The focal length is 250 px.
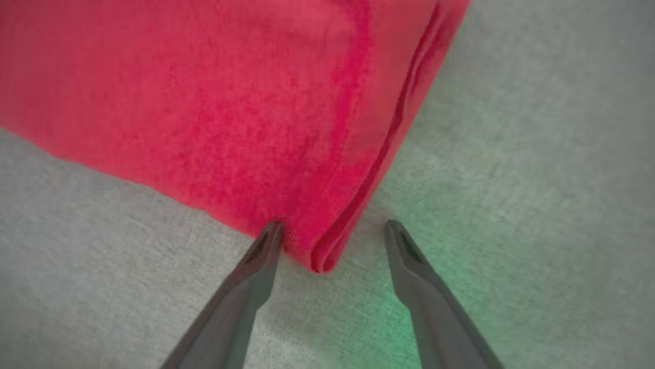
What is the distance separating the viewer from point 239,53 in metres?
0.100

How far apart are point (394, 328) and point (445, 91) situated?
0.106 meters

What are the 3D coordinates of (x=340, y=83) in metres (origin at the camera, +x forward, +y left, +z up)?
(0.099, -0.005, 0.040)

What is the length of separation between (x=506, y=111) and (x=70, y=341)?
236 millimetres

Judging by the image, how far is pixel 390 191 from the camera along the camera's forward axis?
0.356 feet

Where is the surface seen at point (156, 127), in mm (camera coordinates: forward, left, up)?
(101, 69, 23)

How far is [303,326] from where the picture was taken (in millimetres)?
110

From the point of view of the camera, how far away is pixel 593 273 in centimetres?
11.1

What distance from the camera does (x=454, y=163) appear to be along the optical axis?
4.30 inches

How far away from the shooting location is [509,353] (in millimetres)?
109

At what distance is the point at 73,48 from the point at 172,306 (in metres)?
0.120

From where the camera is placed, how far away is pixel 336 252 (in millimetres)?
101

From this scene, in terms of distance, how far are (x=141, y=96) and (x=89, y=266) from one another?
84 millimetres

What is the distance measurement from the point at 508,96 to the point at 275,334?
0.149 meters

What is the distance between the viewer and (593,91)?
11.3cm

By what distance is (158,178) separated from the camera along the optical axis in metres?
0.103

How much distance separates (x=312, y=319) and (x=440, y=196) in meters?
0.077

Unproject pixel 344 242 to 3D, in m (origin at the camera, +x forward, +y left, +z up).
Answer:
(0.101, -0.007, -0.023)
